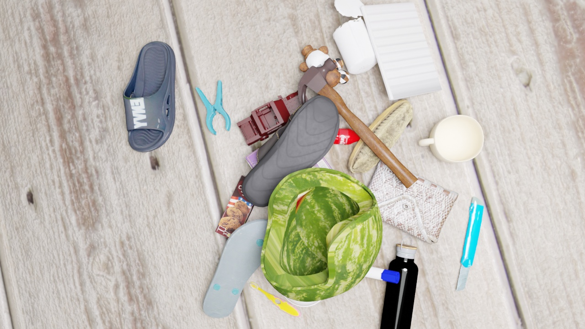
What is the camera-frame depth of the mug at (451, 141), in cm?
87.4
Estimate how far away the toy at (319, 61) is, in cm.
93.6
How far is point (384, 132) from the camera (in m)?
0.886
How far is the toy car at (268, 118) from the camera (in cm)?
94.0
